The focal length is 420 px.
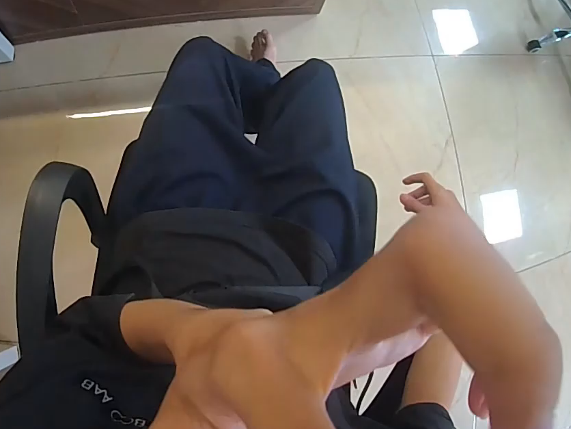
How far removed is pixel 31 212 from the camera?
0.460 m

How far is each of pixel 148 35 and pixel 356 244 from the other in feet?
3.204

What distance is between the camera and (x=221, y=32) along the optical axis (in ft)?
4.037

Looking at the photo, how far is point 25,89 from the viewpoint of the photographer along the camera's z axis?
3.637 feet

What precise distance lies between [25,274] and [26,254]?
2.6 centimetres

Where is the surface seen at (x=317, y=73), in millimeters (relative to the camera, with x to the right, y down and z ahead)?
(60, -245, 709)

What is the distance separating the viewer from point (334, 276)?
0.585 metres

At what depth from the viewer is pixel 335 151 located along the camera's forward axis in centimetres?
63.7

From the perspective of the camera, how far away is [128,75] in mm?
1152

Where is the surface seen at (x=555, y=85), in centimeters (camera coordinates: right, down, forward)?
(112.7, -44.5, 139.3)

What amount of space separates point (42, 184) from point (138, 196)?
138mm

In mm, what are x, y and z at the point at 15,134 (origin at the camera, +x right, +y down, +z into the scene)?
(-820, -218, 1071)

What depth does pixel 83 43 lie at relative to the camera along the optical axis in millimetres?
1168

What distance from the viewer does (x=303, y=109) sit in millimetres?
661

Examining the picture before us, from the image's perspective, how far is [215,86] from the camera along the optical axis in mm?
641
